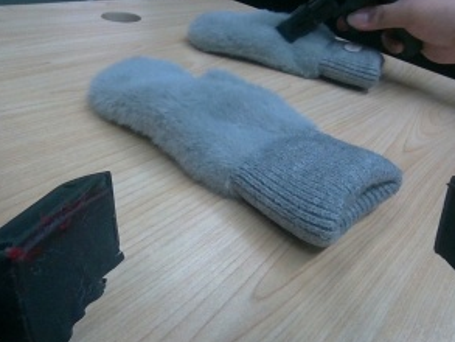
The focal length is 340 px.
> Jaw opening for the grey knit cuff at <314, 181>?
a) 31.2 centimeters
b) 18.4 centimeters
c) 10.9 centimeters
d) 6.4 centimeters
d)
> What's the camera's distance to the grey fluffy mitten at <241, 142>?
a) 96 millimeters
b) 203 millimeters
b)
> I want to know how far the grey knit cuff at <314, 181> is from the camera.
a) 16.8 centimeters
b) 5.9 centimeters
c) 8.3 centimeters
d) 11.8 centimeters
a)
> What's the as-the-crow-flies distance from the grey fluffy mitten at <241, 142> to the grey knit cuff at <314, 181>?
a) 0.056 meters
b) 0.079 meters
a)
